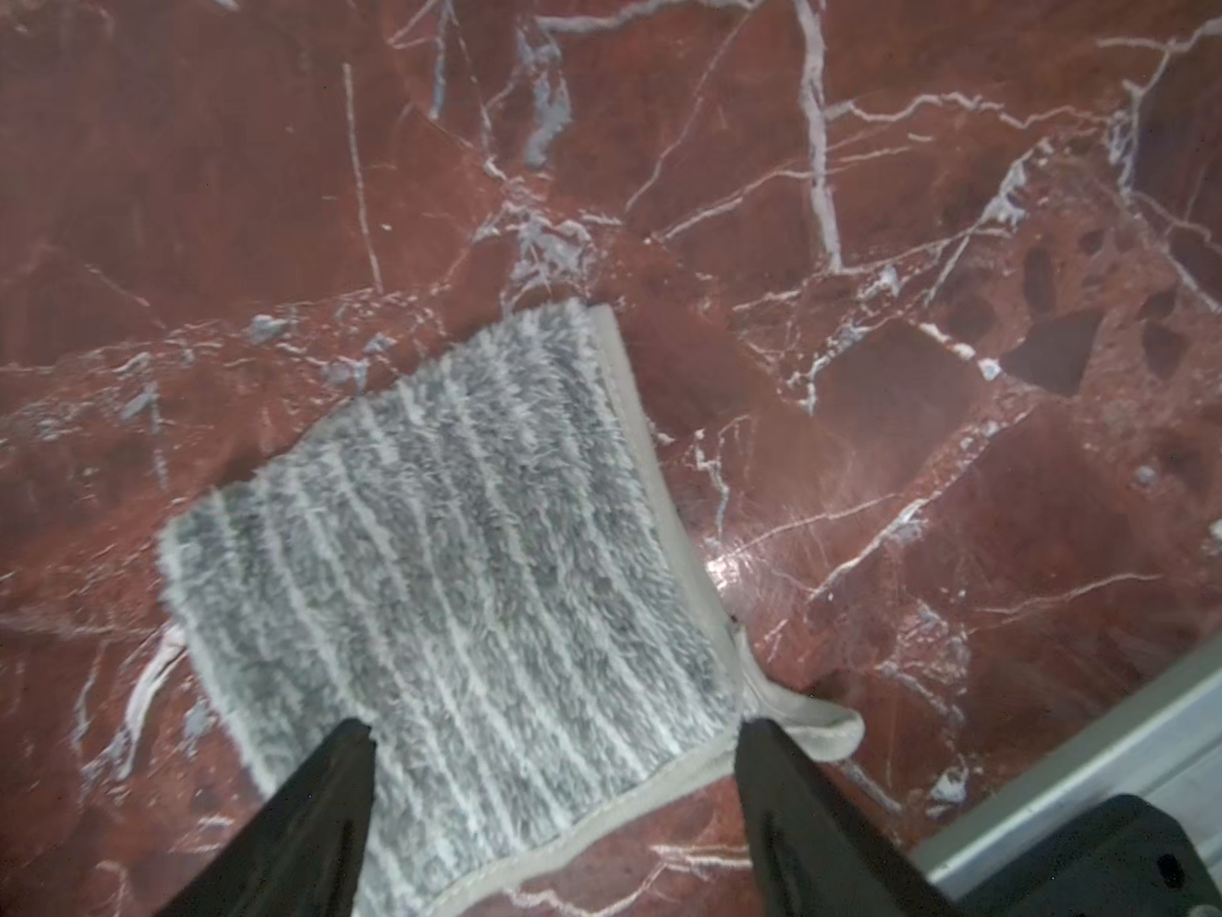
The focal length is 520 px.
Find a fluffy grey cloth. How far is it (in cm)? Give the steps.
Location: (435, 578)
Opposite edges: (366, 396), (602, 833)
Apparent size = sqrt((602 - 366)^2 + (833 - 396)^2) = 497 px
Physical size ≈ 12.6 cm
Depth = focal length * physical size / apparent size = 520 * 12.6 / 497 = 13.2 cm
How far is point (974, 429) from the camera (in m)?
0.157
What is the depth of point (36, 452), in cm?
14.9
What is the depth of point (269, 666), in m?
0.135
